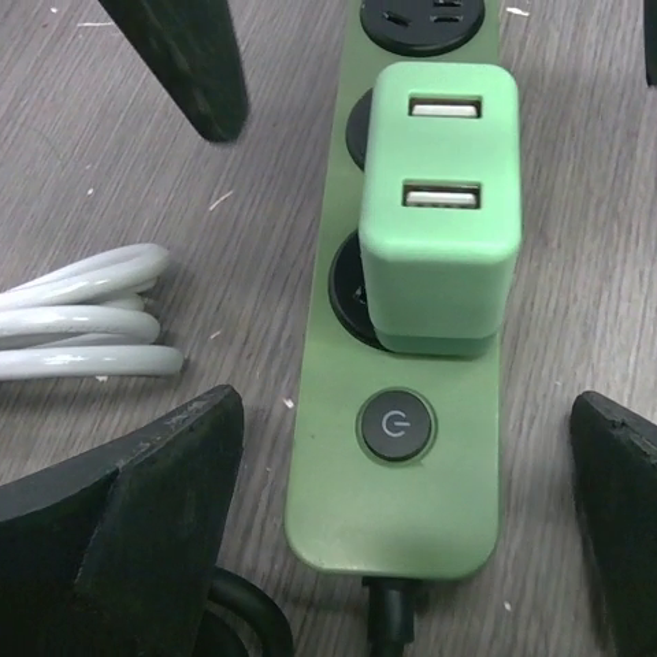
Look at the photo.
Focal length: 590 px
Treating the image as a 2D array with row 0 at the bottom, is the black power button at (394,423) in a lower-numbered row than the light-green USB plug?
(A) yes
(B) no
A
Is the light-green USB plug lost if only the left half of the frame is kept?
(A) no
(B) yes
B
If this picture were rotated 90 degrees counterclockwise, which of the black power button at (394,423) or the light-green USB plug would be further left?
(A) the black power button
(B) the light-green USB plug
B
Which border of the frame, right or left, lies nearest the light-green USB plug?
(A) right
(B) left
A
